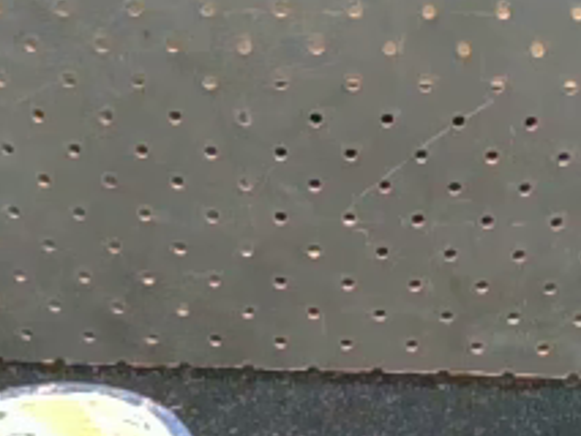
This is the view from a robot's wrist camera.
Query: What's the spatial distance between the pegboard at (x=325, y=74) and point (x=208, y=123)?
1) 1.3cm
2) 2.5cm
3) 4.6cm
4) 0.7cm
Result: 3) 4.6cm
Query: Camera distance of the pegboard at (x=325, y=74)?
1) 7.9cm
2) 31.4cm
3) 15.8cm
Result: 2) 31.4cm
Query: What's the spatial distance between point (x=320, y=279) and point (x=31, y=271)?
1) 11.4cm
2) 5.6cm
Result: 1) 11.4cm
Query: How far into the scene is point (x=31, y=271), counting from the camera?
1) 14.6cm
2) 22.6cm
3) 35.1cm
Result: 3) 35.1cm
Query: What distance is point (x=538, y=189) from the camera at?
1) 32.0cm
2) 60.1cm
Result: 1) 32.0cm
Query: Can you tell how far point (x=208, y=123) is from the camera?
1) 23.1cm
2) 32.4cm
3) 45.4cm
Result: 2) 32.4cm
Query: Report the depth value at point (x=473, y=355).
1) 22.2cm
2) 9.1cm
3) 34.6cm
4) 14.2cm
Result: 3) 34.6cm
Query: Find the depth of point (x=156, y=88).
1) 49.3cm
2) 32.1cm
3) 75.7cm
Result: 2) 32.1cm
